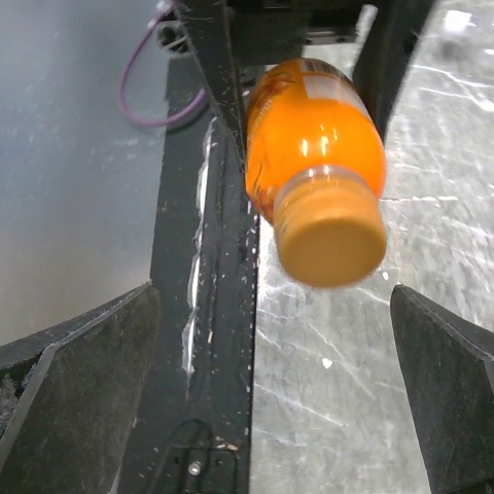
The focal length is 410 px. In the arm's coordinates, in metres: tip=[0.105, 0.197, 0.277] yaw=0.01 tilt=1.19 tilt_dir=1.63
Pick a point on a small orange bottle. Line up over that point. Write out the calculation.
Small orange bottle: pixel (316, 159)
Spot straight below the gripper: (313, 344)
Gap right in the picture: about 0.017 m
Gap up in the picture: about 0.051 m
Picture right, in the arm's axes = (cos(yaw), sin(yaw)) = (cos(0.01), sin(0.01)) = (1.000, 0.010)
Picture up, in the arm's axes = (-sin(yaw), cos(yaw)) = (-0.010, 1.000)
Move = gap right * picture right + gap up * picture up = 0.017 * (1.000, 0.010) + 0.051 * (-0.010, 1.000) = (0.016, 0.051) m
Goal = tip + move = (0.105, 0.197) + (0.016, 0.051) = (0.121, 0.248) m
Distance to move = sqrt(0.016^2 + 0.051^2) = 0.053 m
Already lined up (within 0.02 m)? 0.053 >= 0.02, so no
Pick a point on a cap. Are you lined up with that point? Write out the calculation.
Cap: pixel (329, 231)
Spot straight below the gripper: (313, 344)
Gap right in the picture: about 0.021 m
Gap up in the picture: about 0.018 m
Picture right, in the arm's axes = (cos(yaw), sin(yaw)) = (cos(0.01), sin(0.01)) = (1.000, 0.010)
Picture up, in the arm's axes = (-sin(yaw), cos(yaw)) = (-0.010, 1.000)
Move = gap right * picture right + gap up * picture up = 0.021 * (1.000, 0.010) + 0.018 * (-0.010, 1.000) = (0.021, 0.018) m
Goal = tip + move = (0.105, 0.197) + (0.021, 0.018) = (0.126, 0.215) m
Distance to move = sqrt(0.021^2 + 0.018^2) = 0.028 m
Lined up (within 0.02 m)? 0.028 >= 0.02, so no
